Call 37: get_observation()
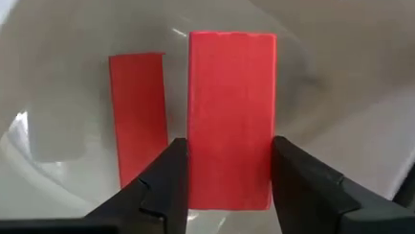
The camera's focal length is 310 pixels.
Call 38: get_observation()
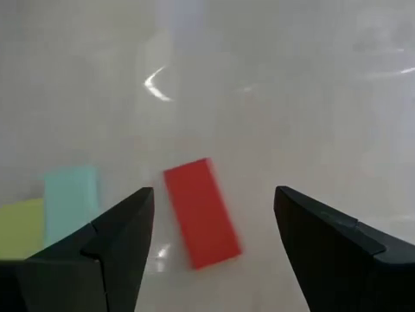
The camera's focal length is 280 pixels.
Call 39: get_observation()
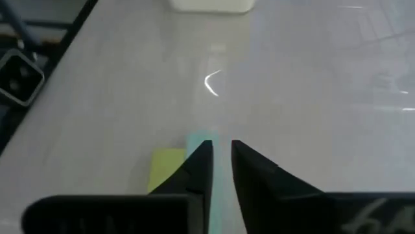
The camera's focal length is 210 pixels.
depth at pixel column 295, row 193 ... 5.7 centimeters
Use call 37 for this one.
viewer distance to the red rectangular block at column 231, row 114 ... 10.0 centimeters
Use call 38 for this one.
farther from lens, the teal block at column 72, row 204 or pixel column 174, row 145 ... Pixel column 174, row 145
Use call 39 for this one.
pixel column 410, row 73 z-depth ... 24.6 centimeters
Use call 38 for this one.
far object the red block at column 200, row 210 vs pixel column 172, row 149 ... Pixel column 172, row 149
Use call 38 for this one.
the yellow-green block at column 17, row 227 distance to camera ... 15.3 centimeters
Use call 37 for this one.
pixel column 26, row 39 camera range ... 15.3 centimeters
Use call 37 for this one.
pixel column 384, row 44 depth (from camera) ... 13.4 centimeters
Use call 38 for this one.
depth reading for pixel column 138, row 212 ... 8.3 centimeters
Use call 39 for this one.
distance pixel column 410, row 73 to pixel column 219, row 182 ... 25.9 centimeters
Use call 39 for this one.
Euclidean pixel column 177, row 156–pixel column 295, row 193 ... 14.3 centimeters
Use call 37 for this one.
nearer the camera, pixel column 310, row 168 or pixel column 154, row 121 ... Pixel column 310, row 168
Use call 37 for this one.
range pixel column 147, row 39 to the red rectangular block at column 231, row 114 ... 8.7 centimeters
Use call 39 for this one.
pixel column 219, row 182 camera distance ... 19.3 centimeters
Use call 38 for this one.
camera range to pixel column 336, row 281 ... 7.2 centimeters
